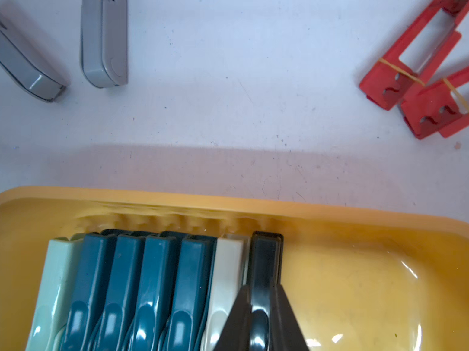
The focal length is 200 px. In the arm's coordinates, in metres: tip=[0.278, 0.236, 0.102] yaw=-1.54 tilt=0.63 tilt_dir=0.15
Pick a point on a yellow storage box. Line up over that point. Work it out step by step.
Yellow storage box: at (422, 226)
Spot straight below the gripper: (278, 267)
Error right in the picture ≈ 0.081 m
Error up in the picture ≈ 0.031 m
Picture right, in the arm's axes = (cos(yaw), sin(yaw)) = (cos(-1.54), sin(-1.54)) = (0.031, -1.000)
Picture up, in the arm's axes = (-sin(yaw), cos(yaw)) = (1.000, 0.031)
Move = error right × picture right + error up × picture up = 0.081 × (0.031, -1.000) + 0.031 × (1.000, 0.031) = (0.034, -0.080) m
Target = tip + move = (0.278, 0.236) + (0.034, -0.080) = (0.312, 0.156) m
Length of the move = √(0.034² + (-0.080)²) = 0.087 m
Lined up before moving (within 0.02 m)? 0.087 ≥ 0.02, so no
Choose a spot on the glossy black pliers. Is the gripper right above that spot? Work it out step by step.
Glossy black pliers: at (264, 250)
Spot straight below the gripper: (278, 267)
Error right in the picture ≈ -0.011 m
Error up in the picture ≈ 0.011 m
Picture right, in the arm's axes = (cos(yaw), sin(yaw)) = (cos(-1.54), sin(-1.54)) = (0.031, -1.000)
Picture up, in the arm's axes = (-sin(yaw), cos(yaw)) = (1.000, 0.031)
Move = error right × picture right + error up × picture up = -0.011 × (0.031, -1.000) + 0.011 × (1.000, 0.031) = (0.011, 0.011) m
Target = tip + move = (0.278, 0.236) + (0.011, 0.011) = (0.289, 0.247) m
Length of the move = √(0.011² + 0.011²) = 0.016 m
Lined up (within 0.02 m)? 0.016 < 0.02, so yes
